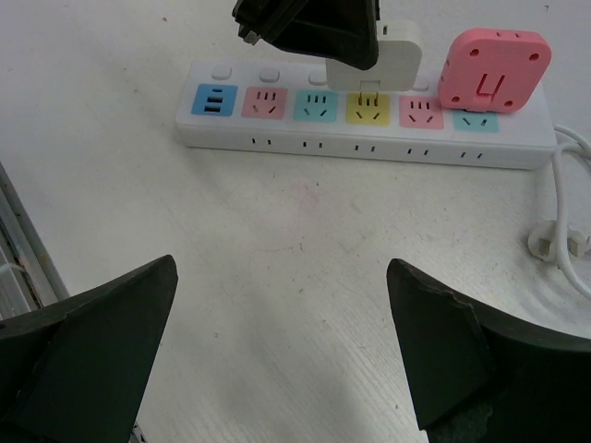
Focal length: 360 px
(1) Give me the signed offset of the power strip from the camera along each of the axes x right, y down, z forward, in centimeters.
Solution: (-4.5, -10.0, 29.7)
(2) Give the coordinates of the pink plug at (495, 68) relative to where the fingertips meet when the gripper is closed, in centimeters, camera axes x right, y down, z forward.
Solution: (14.8, -12.9, 10.4)
